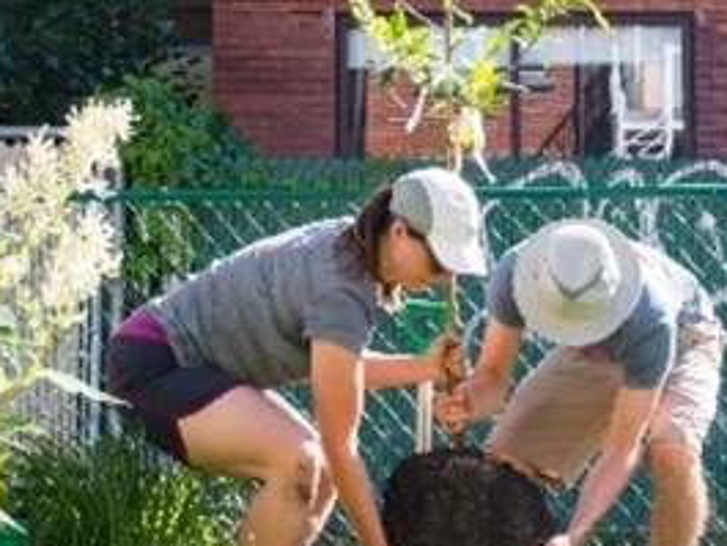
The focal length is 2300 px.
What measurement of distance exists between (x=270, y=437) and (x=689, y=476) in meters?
1.42

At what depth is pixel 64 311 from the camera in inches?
189

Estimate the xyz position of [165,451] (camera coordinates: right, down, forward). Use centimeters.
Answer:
(-56, 51, 659)

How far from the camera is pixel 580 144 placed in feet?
43.2

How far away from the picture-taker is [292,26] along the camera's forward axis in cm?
1320

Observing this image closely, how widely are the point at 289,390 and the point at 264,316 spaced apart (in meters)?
3.99

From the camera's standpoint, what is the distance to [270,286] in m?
6.40

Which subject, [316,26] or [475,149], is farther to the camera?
[316,26]

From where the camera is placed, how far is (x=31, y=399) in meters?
9.53

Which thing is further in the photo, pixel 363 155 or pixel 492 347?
pixel 363 155

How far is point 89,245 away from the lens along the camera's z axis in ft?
15.1

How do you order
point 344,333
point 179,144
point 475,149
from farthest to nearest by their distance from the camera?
point 179,144 → point 475,149 → point 344,333

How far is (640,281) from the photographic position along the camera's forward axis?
6.72 m

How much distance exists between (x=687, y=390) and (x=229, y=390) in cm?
152

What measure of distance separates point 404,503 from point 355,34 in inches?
268

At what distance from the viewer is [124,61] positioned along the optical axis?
13.6 m

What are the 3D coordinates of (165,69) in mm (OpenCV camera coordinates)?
(-1219, -1253, 14188)

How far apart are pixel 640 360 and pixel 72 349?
11.8 feet

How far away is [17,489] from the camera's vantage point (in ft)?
21.5

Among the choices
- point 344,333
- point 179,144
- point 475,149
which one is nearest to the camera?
point 344,333

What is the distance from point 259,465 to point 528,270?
3.42 feet

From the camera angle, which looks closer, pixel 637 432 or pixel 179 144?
pixel 637 432

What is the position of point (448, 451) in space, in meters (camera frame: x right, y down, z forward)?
(0.25, 0.53, 6.81)
